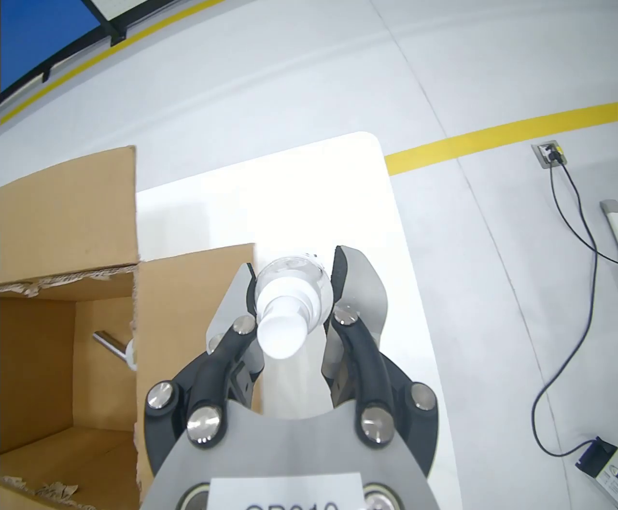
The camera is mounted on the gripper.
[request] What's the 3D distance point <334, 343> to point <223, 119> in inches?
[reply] Roughly 57.4 inches in a straight line.
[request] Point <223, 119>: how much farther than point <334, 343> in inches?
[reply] It's 45.8 inches farther away.
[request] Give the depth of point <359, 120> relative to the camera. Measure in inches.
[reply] Roughly 43.8 inches from the viewpoint.
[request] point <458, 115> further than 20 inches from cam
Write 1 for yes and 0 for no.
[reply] 1
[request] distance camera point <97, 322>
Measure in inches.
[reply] 15.5 inches, roughly.
